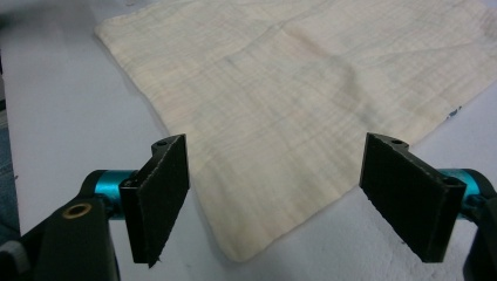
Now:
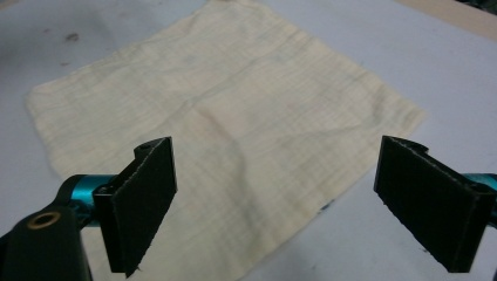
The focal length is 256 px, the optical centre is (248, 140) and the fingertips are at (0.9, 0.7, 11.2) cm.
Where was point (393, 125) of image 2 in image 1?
out of view
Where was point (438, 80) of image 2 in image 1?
out of view
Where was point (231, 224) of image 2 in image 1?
[347, 129]
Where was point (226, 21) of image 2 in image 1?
out of view
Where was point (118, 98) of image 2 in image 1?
[194, 28]
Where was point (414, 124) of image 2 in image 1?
out of view
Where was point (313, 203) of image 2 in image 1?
[438, 108]
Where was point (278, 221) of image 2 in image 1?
[404, 123]
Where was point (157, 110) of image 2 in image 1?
[239, 36]
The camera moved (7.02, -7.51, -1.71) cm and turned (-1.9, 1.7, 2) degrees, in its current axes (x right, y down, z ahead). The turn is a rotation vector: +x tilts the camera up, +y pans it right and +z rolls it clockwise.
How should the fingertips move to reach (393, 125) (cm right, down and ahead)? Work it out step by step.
In image 1: out of view, so can't triangulate
Depth by eye ≈ 21.1 cm
Right of the camera ≈ 12.1 cm
Down from the camera ≈ -1.2 cm
Offset = (right, down, depth) − fingertips = (12.1, -1.2, 21.1) − (0.9, 0.7, 11.2) = (11.2, -1.9, 9.9) cm
If I closed now, would that point be between the fingertips? no
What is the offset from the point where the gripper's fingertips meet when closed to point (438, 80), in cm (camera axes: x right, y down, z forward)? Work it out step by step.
In image 1: out of view, so can't triangulate
Depth by eye ≈ 23.2 cm
Right of the camera ≈ 17.5 cm
Down from the camera ≈ -5.5 cm
Offset = (right, down, depth) − fingertips = (17.5, -5.5, 23.2) − (0.9, 0.7, 11.2) = (16.6, -6.2, 12.0) cm
If I closed now, would that point be between the fingertips? no
